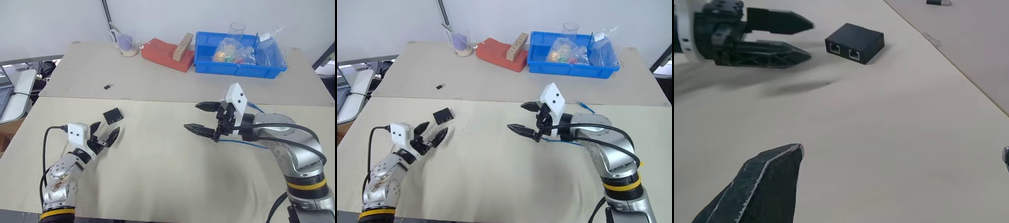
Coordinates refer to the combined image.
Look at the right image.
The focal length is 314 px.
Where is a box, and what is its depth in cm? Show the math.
Position in the image: (855, 43)
Opposite edges: (830, 34), (880, 51)
Apparent span = √((880 − 830)² + (51 − 34)²) = 53 px
Real span ≈ 6.0 cm
Depth = focal length × real span ÷ apparent span = 314 × 6.0 ÷ 53 = 35.5 cm
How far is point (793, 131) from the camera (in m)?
0.275
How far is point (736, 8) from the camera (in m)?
0.314
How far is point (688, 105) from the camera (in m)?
0.299
